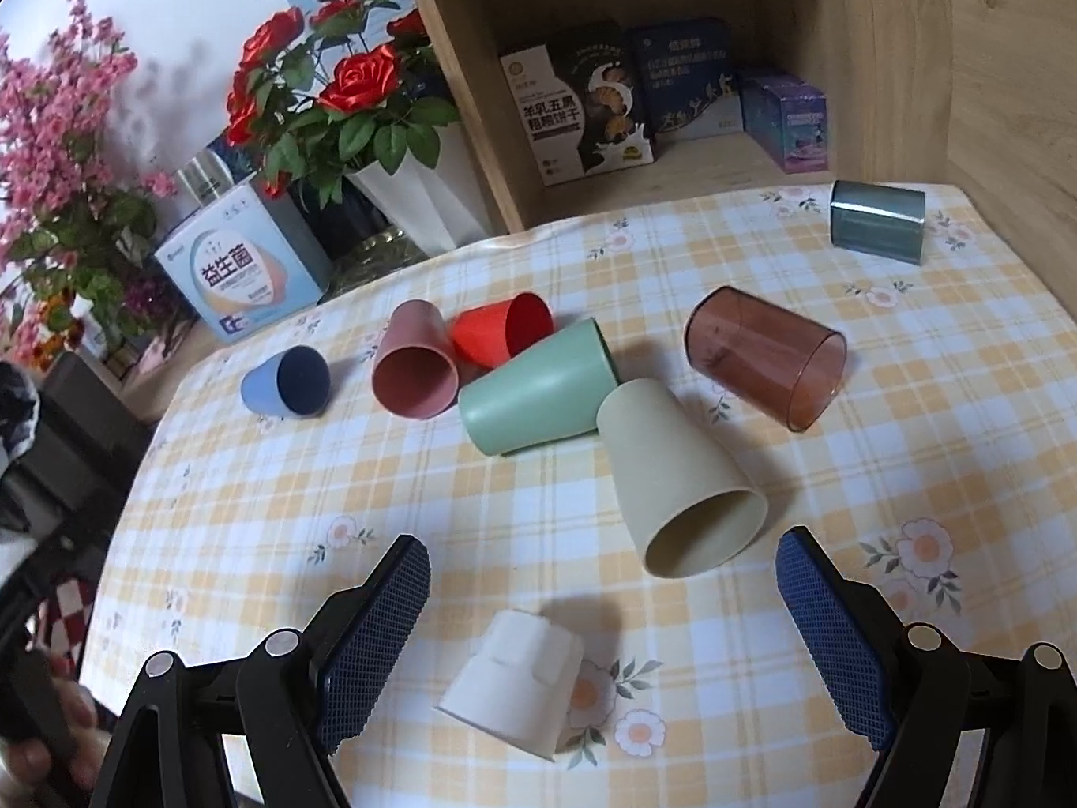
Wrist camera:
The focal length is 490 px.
Q1. If both were identical tools, which would look smaller to this wrist camera, the beige cup located at <669, 494> or the red cup located at <494, 332>?
A1. the red cup

Q2. After turning the image 90 degrees counterclockwise, is the pink cup located at <415, 383> above or below the beige cup located at <669, 494>?
A2. below

Q3. If the gripper traveled in a straight line from the camera to each object, which trip would be shorter, the white cup located at <512, 689> or the grey-green cup located at <542, 397>?
A3. the white cup

Q4. If the pink cup located at <415, 383> and the beige cup located at <669, 494> traded places, would the beige cup located at <669, 494> end up to the right or left of the pink cup located at <415, 383>?
A4. left

Q5. Comparing closeness to the camera, which of these claims is a mistake: the white cup located at <512, 689> is nearer or the pink cup located at <415, 383> is nearer?
A5. the pink cup is nearer

